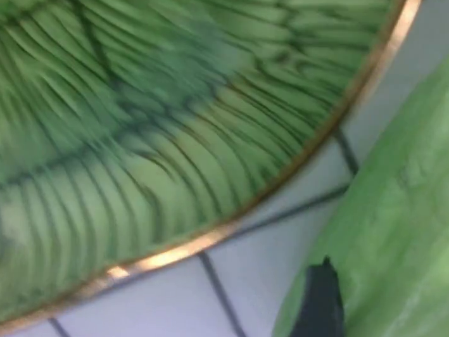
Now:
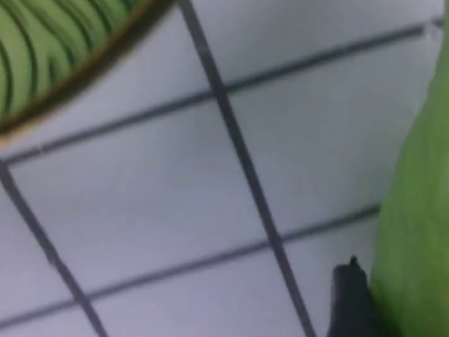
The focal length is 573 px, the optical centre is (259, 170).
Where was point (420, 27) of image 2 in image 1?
out of view
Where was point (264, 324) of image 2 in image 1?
out of view
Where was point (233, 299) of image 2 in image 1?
out of view
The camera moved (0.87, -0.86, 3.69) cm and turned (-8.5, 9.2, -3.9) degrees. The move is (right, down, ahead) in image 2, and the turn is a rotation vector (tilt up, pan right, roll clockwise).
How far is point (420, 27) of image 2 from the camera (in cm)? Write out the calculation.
Same point in image 1: out of view, so can't triangulate
Depth by eye ≈ 11.1 cm
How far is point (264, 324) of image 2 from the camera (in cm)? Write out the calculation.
Same point in image 1: out of view, so can't triangulate
Depth by eye ≈ 13.6 cm
